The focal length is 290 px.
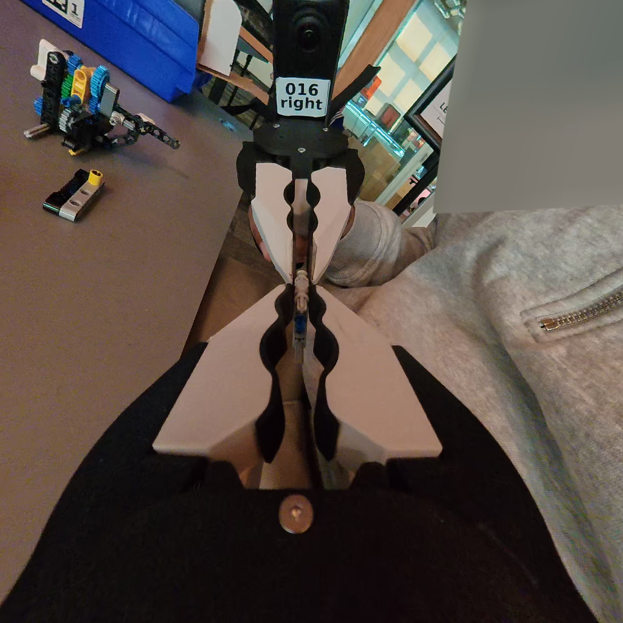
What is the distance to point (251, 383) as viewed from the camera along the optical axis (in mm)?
79

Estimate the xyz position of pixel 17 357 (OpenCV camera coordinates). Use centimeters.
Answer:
(-12.5, 2.0, 12.0)

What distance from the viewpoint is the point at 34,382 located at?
11.9 cm

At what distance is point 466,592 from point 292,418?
163 mm

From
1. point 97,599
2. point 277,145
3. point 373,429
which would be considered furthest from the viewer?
point 277,145

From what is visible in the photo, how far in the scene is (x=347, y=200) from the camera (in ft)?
0.62

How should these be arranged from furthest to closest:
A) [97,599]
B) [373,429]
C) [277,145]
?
1. [277,145]
2. [373,429]
3. [97,599]

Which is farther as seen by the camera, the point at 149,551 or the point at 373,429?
the point at 373,429

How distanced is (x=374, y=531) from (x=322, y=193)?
0.18m

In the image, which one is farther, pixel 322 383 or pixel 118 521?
pixel 322 383

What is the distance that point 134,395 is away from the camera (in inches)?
5.53

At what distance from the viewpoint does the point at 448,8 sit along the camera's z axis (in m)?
4.27

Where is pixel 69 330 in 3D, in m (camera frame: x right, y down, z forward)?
(-0.119, 0.009, 0.140)

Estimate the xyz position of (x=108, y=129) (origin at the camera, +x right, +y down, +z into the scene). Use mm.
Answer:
(-179, -160, 252)

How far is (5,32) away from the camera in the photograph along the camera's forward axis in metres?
0.27

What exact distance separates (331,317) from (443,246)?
219 millimetres

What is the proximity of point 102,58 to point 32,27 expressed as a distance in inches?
2.86

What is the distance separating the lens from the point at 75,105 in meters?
0.22

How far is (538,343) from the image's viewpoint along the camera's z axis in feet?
0.58

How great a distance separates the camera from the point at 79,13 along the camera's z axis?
1.112ft

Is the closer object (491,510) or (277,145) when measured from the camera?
(491,510)

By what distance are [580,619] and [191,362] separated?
0.296ft

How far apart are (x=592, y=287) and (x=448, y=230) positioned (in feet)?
0.49
